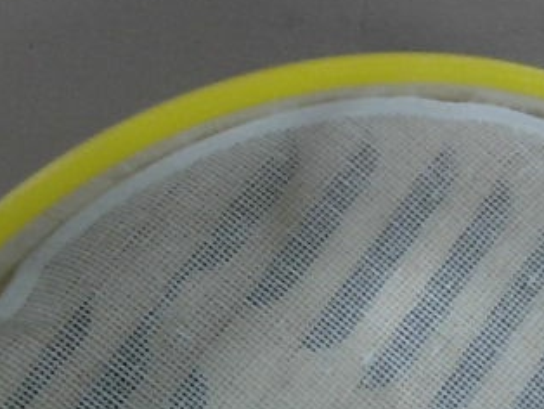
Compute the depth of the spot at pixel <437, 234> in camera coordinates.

178 millimeters

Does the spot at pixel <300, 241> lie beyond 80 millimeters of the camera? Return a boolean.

true

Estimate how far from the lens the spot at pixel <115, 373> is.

173 millimeters

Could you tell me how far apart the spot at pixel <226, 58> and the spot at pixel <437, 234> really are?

73 millimeters

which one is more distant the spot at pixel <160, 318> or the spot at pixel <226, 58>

the spot at pixel <226, 58>

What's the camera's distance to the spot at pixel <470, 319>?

177 millimeters

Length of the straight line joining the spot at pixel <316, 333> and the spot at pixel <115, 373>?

43 millimeters

